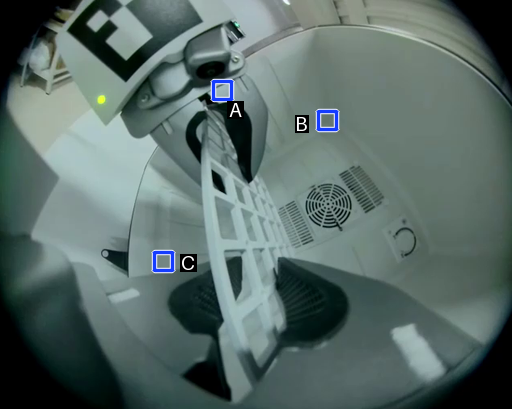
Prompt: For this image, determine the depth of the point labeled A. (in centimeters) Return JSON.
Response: {"value_cm": 6.7}

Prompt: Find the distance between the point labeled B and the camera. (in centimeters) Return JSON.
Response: {"value_cm": 21.5}

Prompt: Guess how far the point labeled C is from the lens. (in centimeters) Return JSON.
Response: {"value_cm": 15.9}

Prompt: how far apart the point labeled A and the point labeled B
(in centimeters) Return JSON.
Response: {"value_cm": 25.8}

